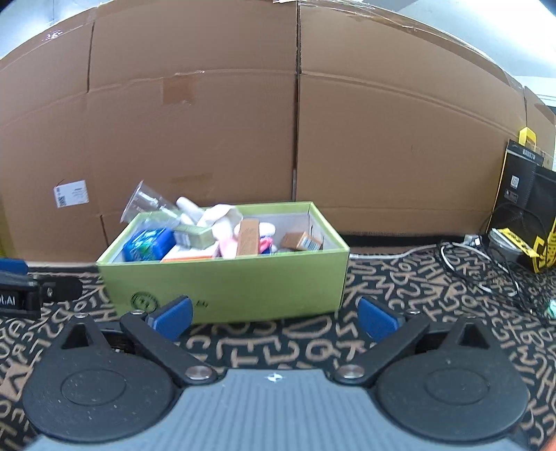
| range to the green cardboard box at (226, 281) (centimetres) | 26.1 |
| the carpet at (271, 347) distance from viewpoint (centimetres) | 25.5 |
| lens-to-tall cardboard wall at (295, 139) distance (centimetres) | 38.6 |
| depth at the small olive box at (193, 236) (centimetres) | 30.9 |
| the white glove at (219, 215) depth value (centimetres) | 34.1 |
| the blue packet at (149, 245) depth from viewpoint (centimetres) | 29.0 |
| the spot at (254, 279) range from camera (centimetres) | 26.5 |
